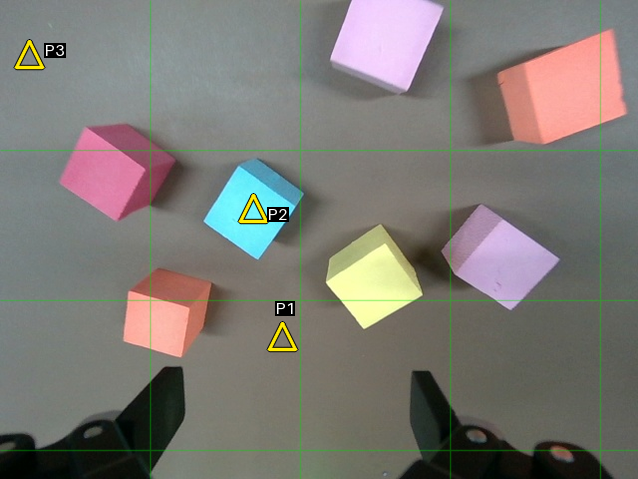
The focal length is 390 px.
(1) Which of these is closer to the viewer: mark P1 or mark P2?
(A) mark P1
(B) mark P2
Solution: B
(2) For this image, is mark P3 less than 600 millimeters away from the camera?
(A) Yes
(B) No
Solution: A
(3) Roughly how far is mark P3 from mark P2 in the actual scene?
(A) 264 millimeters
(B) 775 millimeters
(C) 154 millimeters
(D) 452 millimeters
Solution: A
